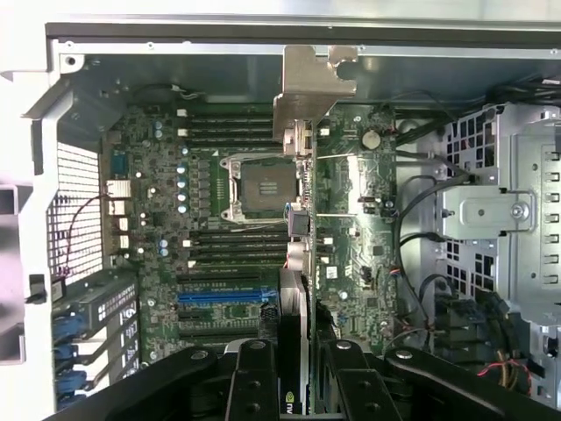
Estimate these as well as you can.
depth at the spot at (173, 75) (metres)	0.280
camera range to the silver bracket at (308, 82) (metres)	0.118
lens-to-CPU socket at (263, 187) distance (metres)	0.372
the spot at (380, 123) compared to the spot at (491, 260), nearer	spot at (491, 260)
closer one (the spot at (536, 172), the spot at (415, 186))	spot at (536, 172)
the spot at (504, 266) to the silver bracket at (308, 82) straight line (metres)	0.294
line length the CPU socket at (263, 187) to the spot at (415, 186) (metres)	0.173
